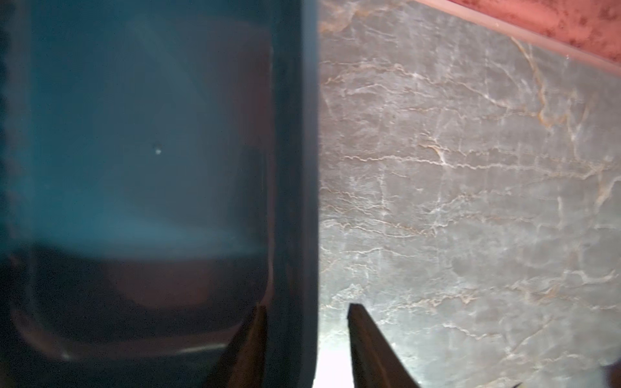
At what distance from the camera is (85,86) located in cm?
11.7

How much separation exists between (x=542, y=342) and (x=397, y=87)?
20.6cm

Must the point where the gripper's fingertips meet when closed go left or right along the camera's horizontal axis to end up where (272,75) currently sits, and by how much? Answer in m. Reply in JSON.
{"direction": "left", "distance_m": 0.022}

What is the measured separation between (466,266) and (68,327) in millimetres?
246

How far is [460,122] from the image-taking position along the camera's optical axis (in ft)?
0.498

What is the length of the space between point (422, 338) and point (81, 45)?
26.4 cm

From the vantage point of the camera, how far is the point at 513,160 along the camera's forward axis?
15.7 cm

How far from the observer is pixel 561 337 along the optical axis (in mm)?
164

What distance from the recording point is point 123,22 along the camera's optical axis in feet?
0.393

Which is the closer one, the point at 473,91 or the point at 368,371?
the point at 368,371

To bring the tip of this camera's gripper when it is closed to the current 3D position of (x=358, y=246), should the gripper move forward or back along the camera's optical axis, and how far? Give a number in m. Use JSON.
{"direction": "forward", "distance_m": 0.049}

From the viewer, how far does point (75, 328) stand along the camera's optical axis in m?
0.119

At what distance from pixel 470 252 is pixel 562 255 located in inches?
3.02

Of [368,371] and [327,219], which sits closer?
[368,371]

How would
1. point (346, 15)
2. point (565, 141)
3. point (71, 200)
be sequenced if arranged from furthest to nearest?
1. point (565, 141)
2. point (346, 15)
3. point (71, 200)

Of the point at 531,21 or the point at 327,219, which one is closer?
the point at 327,219

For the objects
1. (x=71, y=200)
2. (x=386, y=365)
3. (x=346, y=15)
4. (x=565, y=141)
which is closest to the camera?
(x=386, y=365)

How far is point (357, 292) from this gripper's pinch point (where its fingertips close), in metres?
0.060

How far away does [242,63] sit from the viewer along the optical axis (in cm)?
13.0

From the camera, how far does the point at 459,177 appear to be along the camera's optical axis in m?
0.152

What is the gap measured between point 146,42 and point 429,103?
0.177 meters

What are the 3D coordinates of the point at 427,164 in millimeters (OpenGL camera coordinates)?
(82, 18, -149)

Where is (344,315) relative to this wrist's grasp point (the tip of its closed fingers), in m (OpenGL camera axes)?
(0.024, -0.025, -0.048)

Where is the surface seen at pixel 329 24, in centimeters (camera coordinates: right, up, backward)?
(1.4, 10.1, -14.0)

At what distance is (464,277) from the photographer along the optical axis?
15.4 cm

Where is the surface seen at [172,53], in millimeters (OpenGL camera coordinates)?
(-77, 74, -124)

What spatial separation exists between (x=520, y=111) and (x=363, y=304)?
0.562ft
